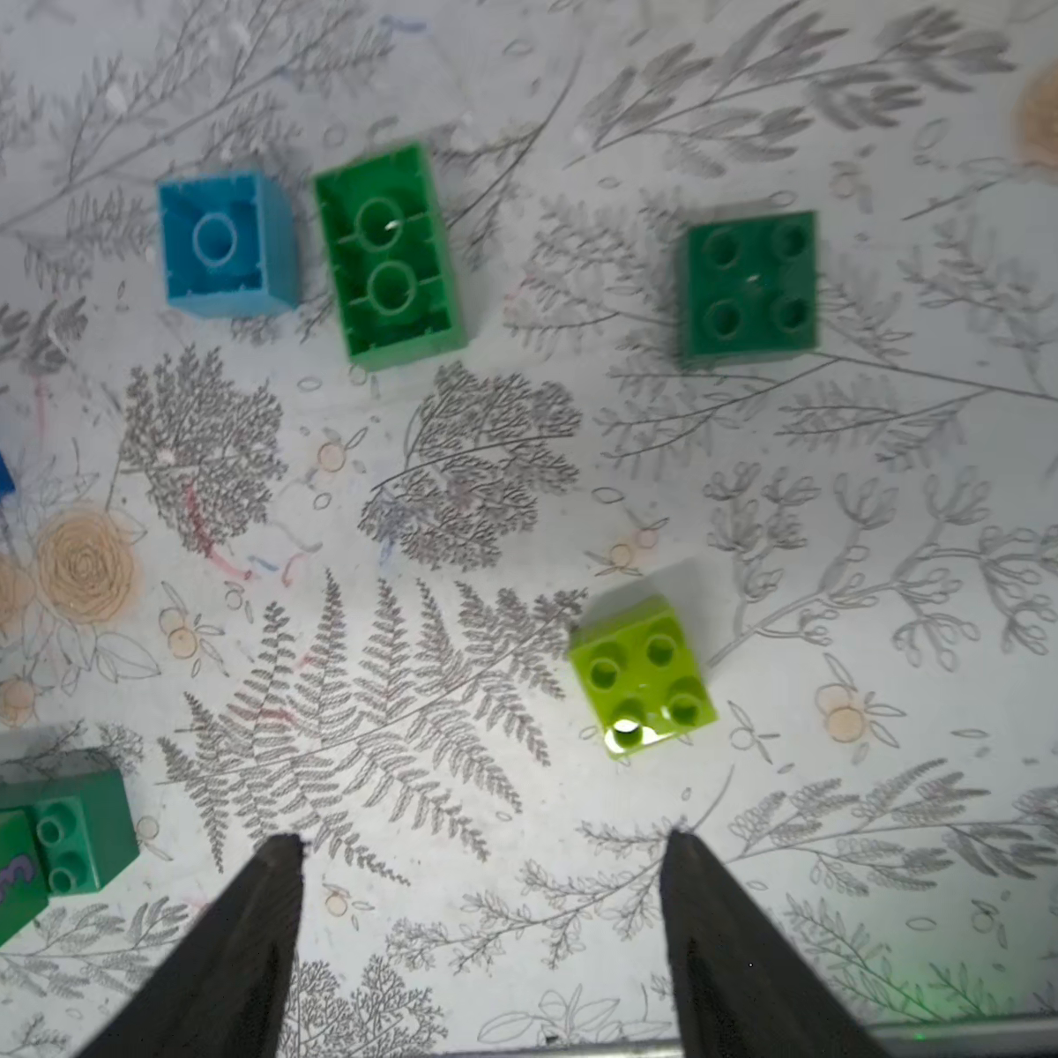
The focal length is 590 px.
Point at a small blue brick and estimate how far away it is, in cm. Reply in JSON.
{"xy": [227, 222], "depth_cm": 16.7}
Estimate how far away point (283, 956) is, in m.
0.09
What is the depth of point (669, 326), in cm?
17.2
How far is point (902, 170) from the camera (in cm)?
16.0
